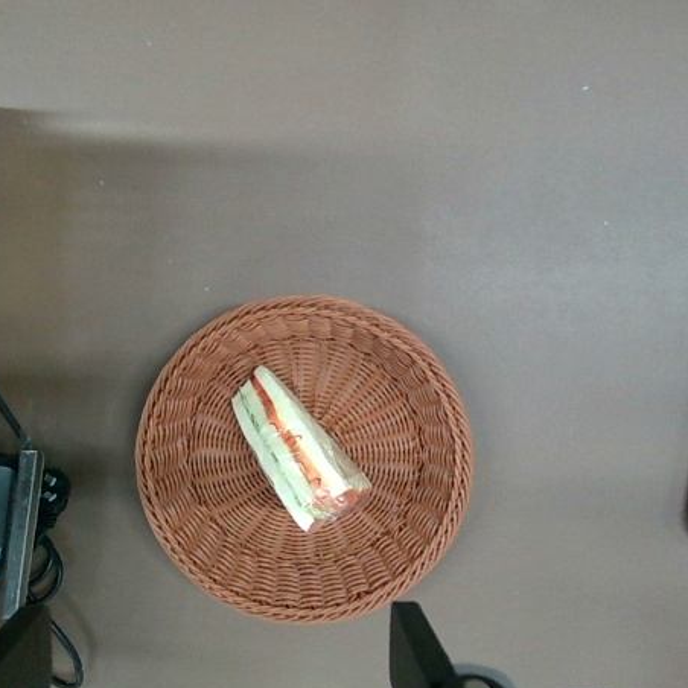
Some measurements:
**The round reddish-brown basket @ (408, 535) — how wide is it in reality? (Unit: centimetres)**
29.3 centimetres

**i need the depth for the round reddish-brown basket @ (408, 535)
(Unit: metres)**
0.543 metres

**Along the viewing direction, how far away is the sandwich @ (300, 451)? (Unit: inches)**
18.3 inches

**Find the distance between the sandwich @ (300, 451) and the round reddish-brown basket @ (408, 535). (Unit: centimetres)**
15.4 centimetres

